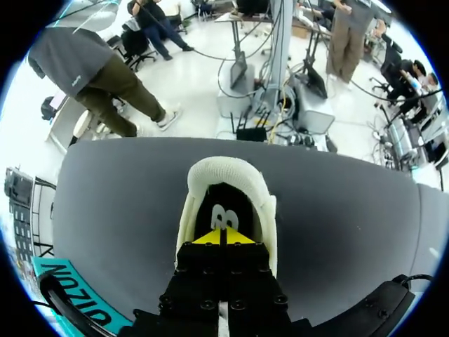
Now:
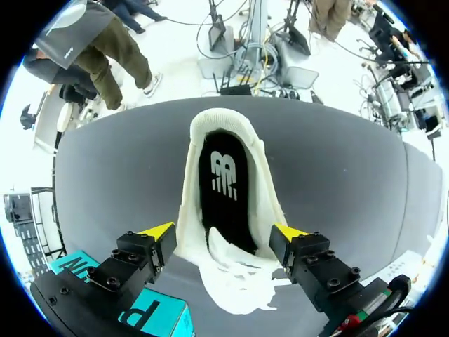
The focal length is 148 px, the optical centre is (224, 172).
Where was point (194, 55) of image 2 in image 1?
[215, 90]
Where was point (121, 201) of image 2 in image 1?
[115, 228]
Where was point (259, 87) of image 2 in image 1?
[275, 131]
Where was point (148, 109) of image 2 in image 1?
[156, 141]
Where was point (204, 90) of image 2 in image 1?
[220, 129]
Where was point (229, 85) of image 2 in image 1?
[245, 126]
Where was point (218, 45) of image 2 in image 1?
[238, 84]
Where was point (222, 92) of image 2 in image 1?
[238, 133]
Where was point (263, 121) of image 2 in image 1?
[275, 171]
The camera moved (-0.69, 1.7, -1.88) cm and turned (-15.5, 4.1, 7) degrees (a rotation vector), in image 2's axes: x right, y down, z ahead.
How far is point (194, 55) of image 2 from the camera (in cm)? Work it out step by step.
Match in image 1: (215, 90)
Lens distortion: too large to triangulate
Depth ≈ 104.1 cm
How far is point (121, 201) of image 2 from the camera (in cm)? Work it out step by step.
Match in image 1: (115, 228)
Lens distortion: too large to triangulate
Depth ≈ 23.2 cm
